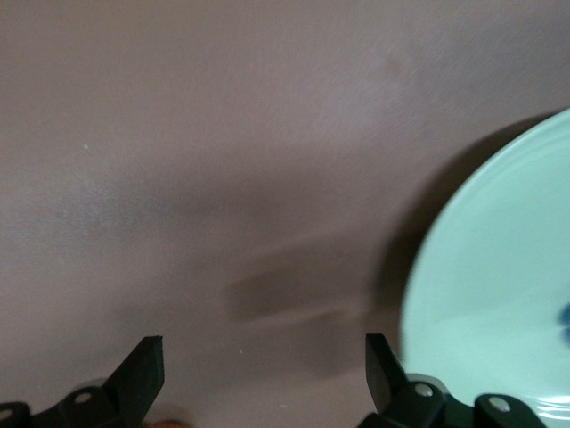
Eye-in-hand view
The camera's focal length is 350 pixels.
What distance is pixel 223,345 from the camera at? In centimeters, please. Roughly is fine.
19 centimeters or so.
Find out if pixel 201,191 is farther than 30 centimeters from the camera
no
distance camera pixel 327,74
In centimeters, please. Roughly is fine.
Roughly 16 centimeters.
What distance separates pixel 303,333 from the camera? In centimeters, please. Roughly is fine.
Somewhere near 18 centimeters.
If you measured straight from pixel 303,333 to pixel 223,345 with a ruler, what would you get? In centimeters, please. Roughly is fine.
4 centimeters
is pixel 481,373 further away than 8 centimeters from cam
yes
